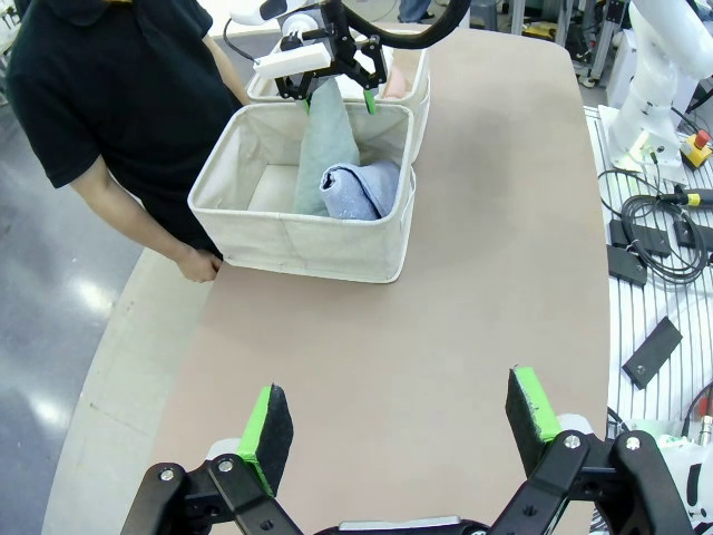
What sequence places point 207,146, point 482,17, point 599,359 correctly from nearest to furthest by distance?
point 599,359 → point 207,146 → point 482,17

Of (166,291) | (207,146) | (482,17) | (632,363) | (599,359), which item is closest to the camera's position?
(599,359)

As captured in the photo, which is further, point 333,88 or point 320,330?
point 320,330

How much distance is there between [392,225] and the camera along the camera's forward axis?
0.47m

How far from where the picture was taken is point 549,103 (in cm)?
72.2

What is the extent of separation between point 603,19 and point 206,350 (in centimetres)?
249.5

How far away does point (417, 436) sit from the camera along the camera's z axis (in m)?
0.47

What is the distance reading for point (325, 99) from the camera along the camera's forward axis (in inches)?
19.31

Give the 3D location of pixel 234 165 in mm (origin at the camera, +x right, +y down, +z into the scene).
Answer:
(-191, -169, 604)

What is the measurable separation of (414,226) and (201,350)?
1.215ft

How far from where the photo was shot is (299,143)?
25.93 inches

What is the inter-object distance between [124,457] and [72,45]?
1.46 metres

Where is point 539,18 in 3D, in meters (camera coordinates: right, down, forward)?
(1.265, -1.745, 2.178)

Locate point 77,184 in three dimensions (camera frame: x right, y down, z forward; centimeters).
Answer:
(-48.0, -15.2, 57.0)

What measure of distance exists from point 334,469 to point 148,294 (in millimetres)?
1501

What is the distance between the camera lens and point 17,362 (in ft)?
5.17

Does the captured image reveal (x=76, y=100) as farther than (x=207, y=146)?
No

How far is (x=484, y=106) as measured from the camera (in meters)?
0.73

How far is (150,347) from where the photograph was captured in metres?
1.52

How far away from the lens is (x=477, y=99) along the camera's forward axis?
740 mm

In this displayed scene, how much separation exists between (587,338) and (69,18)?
2.837ft

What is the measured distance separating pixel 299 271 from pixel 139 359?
4.184 ft
